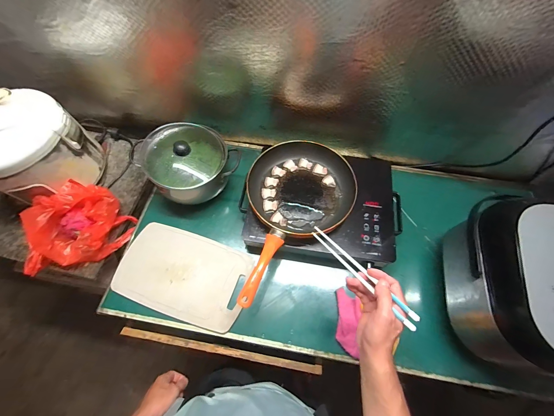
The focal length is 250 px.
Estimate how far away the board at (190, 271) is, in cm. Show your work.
Edge pixels: (120, 261), (242, 308)
Physical span: about 34.0 cm
Span in the image = sqrt((242 - 120)^2 + (308 - 261)^2) = 131 px
Distance from the camera = focal length * physical span / span in the image = 250 * 34.0 / 131 = 64.9 cm
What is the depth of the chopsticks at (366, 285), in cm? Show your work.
Edge pixels: (314, 236), (415, 325)
Physical span: about 24.1 cm
Span in the image = sqrt((415 - 314)^2 + (325 - 236)^2) = 135 px
Distance from the camera = focal length * physical span / span in the image = 250 * 24.1 / 135 = 44.6 cm
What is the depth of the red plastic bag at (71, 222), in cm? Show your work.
Edge pixels: (21, 221), (137, 221)
Physical span: about 31.6 cm
Span in the image = 137 - 21 = 116 px
Distance from the camera = focal length * physical span / span in the image = 250 * 31.6 / 116 = 68.1 cm
